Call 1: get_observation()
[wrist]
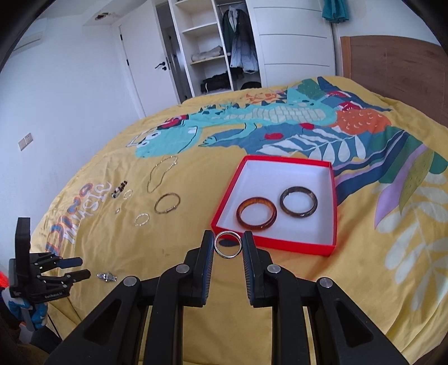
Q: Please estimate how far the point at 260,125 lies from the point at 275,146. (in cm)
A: approximately 19.1 centimeters
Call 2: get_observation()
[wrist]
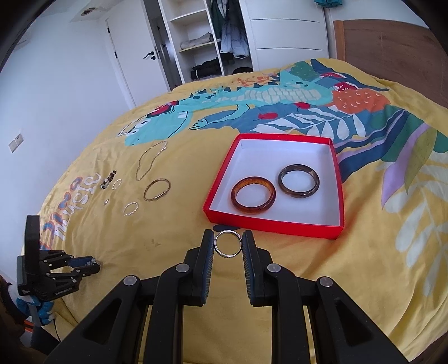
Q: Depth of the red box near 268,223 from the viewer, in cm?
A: approximately 22.3 centimeters
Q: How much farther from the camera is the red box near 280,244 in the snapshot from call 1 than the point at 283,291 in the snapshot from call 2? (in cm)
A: 18.1 centimeters
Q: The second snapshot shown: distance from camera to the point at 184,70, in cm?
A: approximately 131.4 centimeters
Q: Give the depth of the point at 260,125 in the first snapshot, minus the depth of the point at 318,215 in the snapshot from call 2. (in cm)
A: 36.0 centimeters
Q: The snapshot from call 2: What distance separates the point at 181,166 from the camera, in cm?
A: approximately 39.9 centimeters
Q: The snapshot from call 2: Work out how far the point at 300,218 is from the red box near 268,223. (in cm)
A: approximately 6.1 centimeters
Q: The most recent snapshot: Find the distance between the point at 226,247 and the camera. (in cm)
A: approximately 23.8 centimeters
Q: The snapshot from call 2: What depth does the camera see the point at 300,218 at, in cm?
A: approximately 24.6 centimeters
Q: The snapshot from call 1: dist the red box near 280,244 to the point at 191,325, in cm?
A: approximately 17.9 centimeters
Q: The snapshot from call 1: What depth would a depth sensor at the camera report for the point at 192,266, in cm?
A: approximately 8.2 centimeters
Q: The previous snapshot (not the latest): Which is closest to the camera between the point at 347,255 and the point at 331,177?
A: the point at 347,255
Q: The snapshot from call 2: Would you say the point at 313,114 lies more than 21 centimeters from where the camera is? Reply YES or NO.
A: YES
